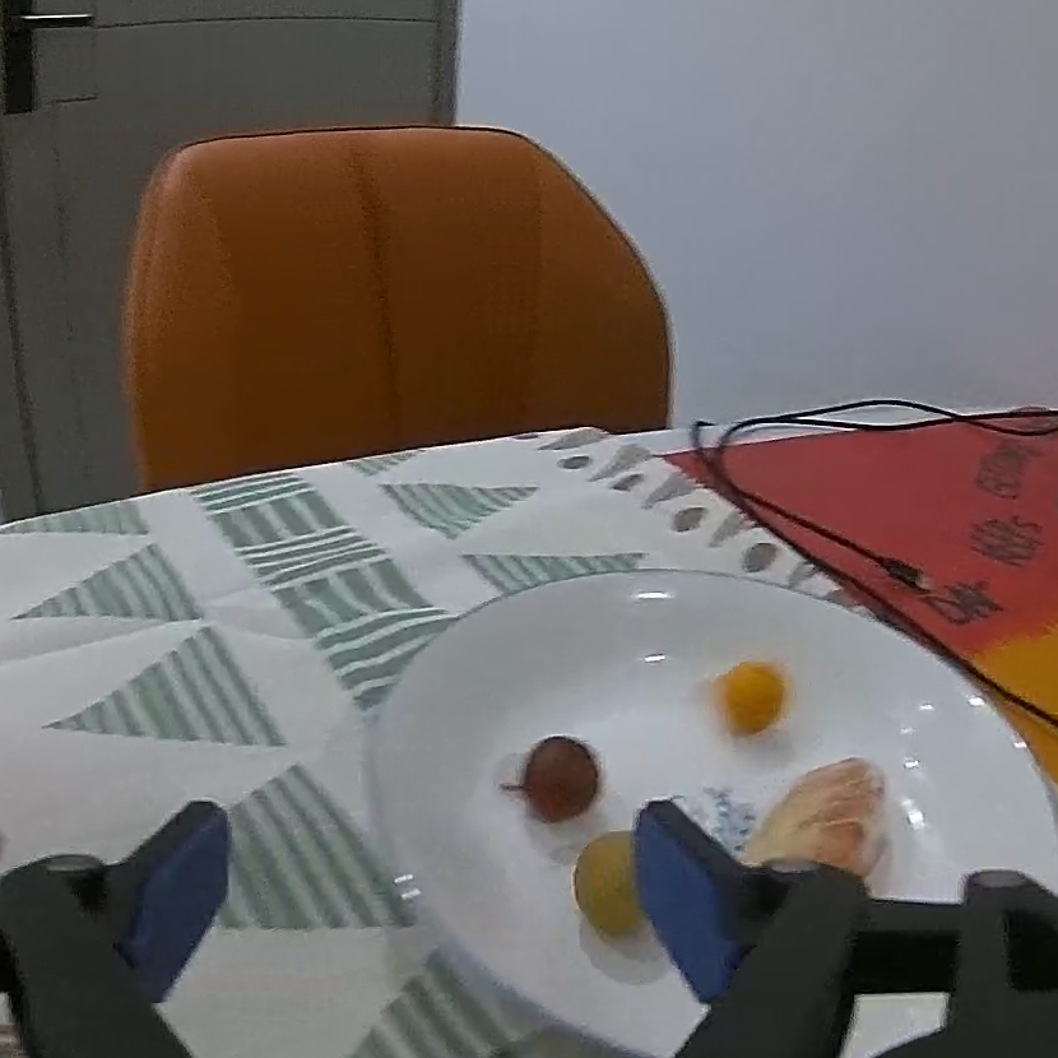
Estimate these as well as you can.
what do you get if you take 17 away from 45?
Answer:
taking 17 away from 45 leaves 28.
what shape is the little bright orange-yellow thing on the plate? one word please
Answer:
round
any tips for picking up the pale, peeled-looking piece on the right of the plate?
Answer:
grip it gently so it doesn't get squashed or torn.
Between the peeled citrus segment at 824,815 and the orange chair at 394,305, which is further from where the shot was taken?
Answer:
The orange chair.
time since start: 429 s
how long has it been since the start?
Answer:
429 seconds
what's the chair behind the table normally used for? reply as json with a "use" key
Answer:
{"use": "sitting on"}
